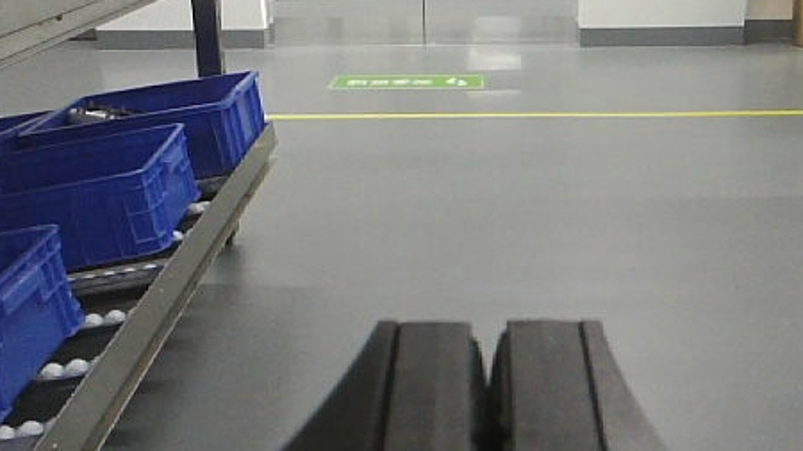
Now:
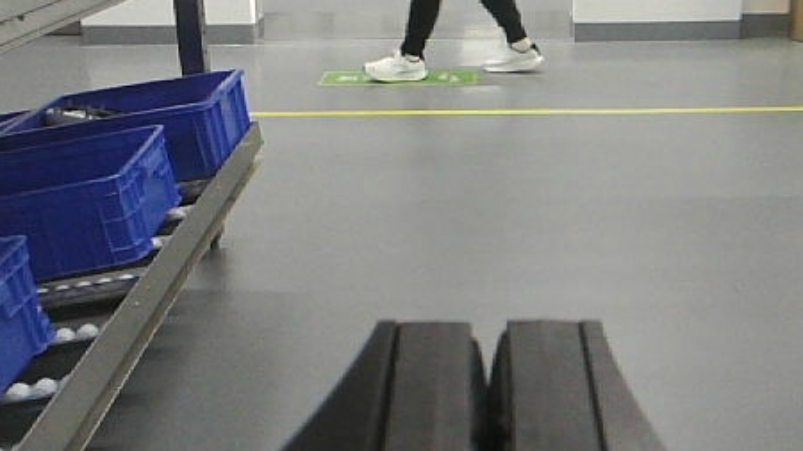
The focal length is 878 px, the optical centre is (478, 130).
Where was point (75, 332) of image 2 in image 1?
[103, 317]
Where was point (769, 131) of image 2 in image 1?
[772, 134]
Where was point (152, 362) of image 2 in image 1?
[172, 352]
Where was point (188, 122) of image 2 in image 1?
[205, 121]
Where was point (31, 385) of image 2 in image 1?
[64, 366]
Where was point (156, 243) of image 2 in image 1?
[177, 235]
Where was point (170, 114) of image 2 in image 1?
[188, 114]
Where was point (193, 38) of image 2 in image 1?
[210, 41]
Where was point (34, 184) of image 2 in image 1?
[60, 180]
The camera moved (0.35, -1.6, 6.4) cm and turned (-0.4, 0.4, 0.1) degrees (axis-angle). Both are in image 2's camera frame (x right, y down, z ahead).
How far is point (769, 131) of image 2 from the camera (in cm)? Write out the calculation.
Match in image 1: (772, 134)
Lens distortion: small
Without the rotation = (772, 134) rotated by (0.4, -0.4, -0.1) degrees = (765, 127)
Disparity in x = 765 - 769 = -4 px, too small to triangulate
Depth by eye ~ 330.6 cm
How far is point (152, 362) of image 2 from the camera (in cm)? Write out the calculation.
Match in image 1: (172, 352)
Lens distortion: small
Without the rotation = (172, 352) rotated by (0.4, -0.4, -0.1) degrees = (166, 347)
Disparity in y = 347 - 362 = -15 px
Pixels from centre = 347 - 130 = 217 px
Depth = (focal length * move down - pixels from centre * move ahead) / disparity = (878 * (-1.6) - 217 * 6.4) / (-15) = (-1404.8 - 1388.8) / (-15) = -2793.6 / (-15) = 186.2 cm
